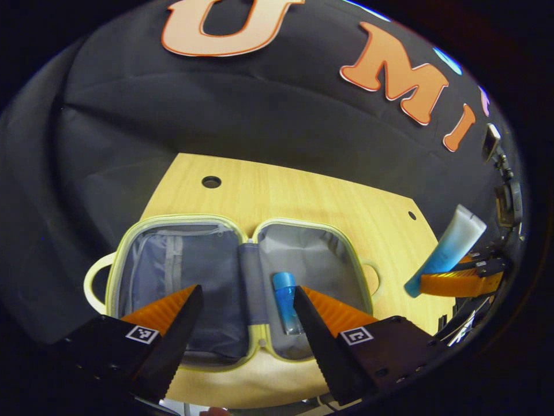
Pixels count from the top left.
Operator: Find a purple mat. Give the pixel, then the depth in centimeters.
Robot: I can't answer that: there isn't a purple mat in the photo.
Operator: Find a blue bottle and give the pixel.
Robot: x=287, y=302
